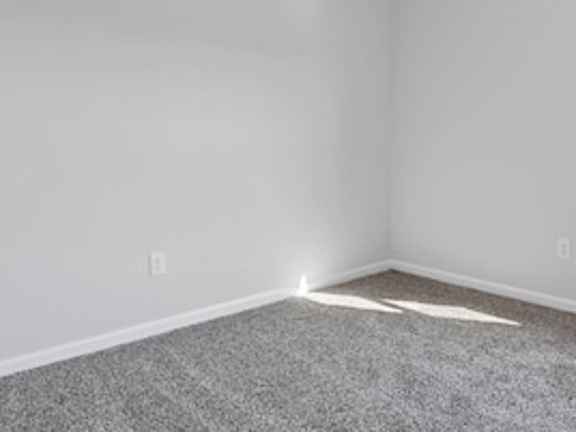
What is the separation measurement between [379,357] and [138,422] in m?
1.08

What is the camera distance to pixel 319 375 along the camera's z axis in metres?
2.82

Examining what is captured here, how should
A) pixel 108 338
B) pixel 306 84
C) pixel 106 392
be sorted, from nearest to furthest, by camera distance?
pixel 106 392
pixel 108 338
pixel 306 84

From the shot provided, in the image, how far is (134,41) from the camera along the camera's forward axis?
3.16 metres

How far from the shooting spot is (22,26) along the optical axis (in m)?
2.85

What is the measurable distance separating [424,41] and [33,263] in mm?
2784

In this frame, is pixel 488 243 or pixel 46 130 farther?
pixel 488 243

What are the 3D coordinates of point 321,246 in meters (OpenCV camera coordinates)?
(0.25, 0.18, 4.16)

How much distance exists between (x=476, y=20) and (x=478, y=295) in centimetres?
184

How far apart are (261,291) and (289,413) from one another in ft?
4.69

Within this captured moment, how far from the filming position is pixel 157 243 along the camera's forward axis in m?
3.41

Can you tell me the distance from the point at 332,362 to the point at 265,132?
1.51 meters

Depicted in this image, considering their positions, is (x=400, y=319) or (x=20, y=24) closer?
(x=20, y=24)

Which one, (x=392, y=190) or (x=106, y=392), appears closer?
(x=106, y=392)

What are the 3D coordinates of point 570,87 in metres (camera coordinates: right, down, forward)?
(1.69, -0.76, 3.24)

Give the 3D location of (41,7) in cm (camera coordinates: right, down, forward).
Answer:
(-112, -99, 288)

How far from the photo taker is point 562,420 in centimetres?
225

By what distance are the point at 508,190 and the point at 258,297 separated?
1716 millimetres

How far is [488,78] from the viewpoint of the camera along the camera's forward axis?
3.69 metres

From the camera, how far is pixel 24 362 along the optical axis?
120 inches

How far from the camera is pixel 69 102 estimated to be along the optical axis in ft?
9.95

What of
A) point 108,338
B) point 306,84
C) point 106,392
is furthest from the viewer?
point 306,84

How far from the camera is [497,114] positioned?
3.68 m
